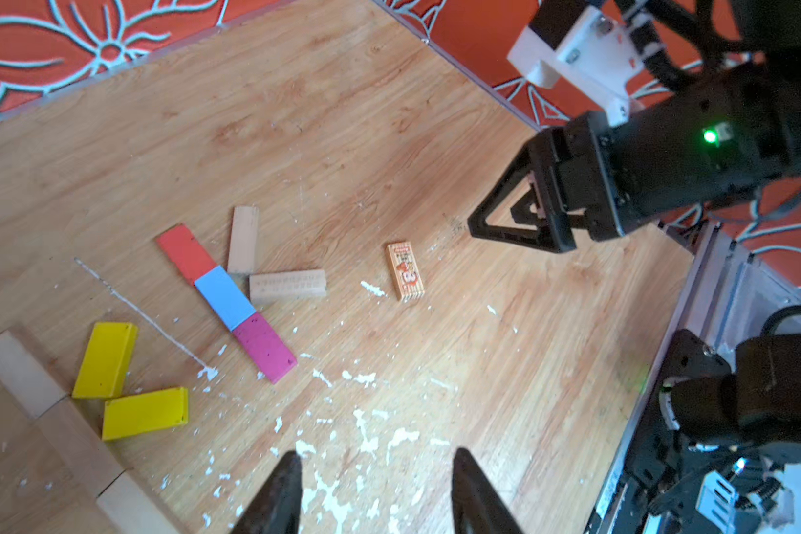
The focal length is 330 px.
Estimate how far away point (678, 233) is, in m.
0.52
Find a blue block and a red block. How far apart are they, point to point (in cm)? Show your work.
Blue block: at (216, 286), depth ≈ 31.9 cm
Red block: at (184, 249), depth ≈ 32.9 cm
Offset across the image ≈ 5.1 cm
Depth offset = 32.9 - 31.9 = 1.0 cm
Straight-line distance = sqrt(offset across the image^2 + depth offset^2) = sqrt(5.1^2 + 1.0^2) = 5.2 cm
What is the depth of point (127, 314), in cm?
30.7
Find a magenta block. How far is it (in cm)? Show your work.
Position in the image: (255, 335)
Opposite edges: (244, 321), (286, 373)
Size in pixels = sqrt((286 - 244)^2 + (373 - 321)^2) = 67 px
Physical size ≈ 6.1 cm
Depth = focal length * physical size / size in pixels = 330 * 6.1 / 67 = 30.0 cm
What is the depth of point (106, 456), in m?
0.25
